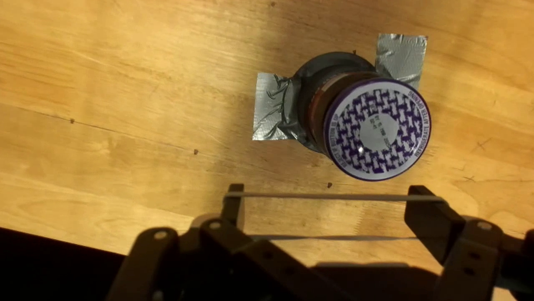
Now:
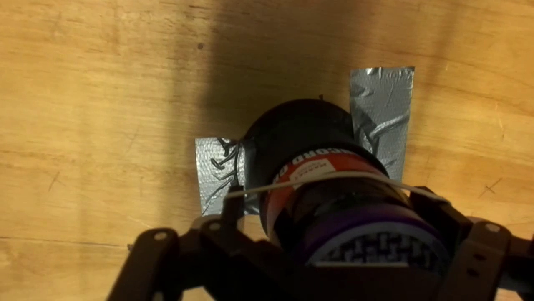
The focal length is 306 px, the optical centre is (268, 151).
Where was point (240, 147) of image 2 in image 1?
[289, 83]
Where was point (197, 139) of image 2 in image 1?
[259, 73]
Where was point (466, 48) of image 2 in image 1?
[469, 27]
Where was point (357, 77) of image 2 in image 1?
[383, 40]
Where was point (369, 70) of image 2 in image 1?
[392, 35]
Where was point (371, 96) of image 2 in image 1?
[392, 56]
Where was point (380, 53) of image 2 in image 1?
[403, 23]
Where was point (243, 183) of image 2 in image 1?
[287, 113]
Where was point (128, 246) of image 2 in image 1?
[195, 151]
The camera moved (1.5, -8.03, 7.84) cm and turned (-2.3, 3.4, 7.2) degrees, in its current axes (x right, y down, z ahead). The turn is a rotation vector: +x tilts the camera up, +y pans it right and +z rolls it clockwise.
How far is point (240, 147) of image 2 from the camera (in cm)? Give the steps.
Same point in image 1: (289, 83)
Lens distortion: small
Corrected for the turn = (289, 83) rotated by (2.3, -3.4, -7.2) degrees = (261, 69)
Shift in y = 69 − 147 = -78 px
Pixels from centre = 69 − 151 = -82 px
Depth = (focal length × move down − pixels from centre × move ahead) / shift = (306 × (-8.03) − (-82) × 7.84) / (-78) = (-2457.18 − (-642.88)) / (-78) = -1814.3 / (-78) = 23.3 cm
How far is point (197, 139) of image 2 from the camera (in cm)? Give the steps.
Same point in image 1: (259, 73)
Lens distortion: small
Corrected for the turn = (259, 73) rotated by (2.3, -3.4, -7.2) degrees = (230, 62)
Shift in y = 62 − 139 = -77 px
Pixels from centre = 62 − 151 = -89 px
Depth = (focal length × move down − pixels from centre × move ahead) / shift = (306 × (-8.03) − (-89) × 7.84) / (-77) = (-2457.18 − (-697.76)) / (-77) = -1759.42 / (-77) = 22.8 cm
